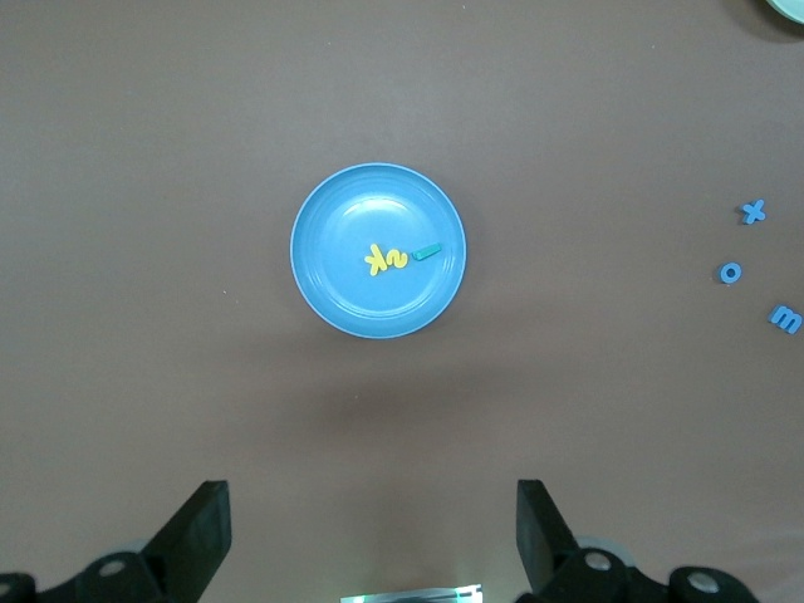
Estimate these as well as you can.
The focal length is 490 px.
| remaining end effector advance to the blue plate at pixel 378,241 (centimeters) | 40.8 |
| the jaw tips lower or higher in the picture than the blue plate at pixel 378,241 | lower |
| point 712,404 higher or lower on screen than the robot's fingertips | higher |
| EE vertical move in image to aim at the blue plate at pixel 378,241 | up |
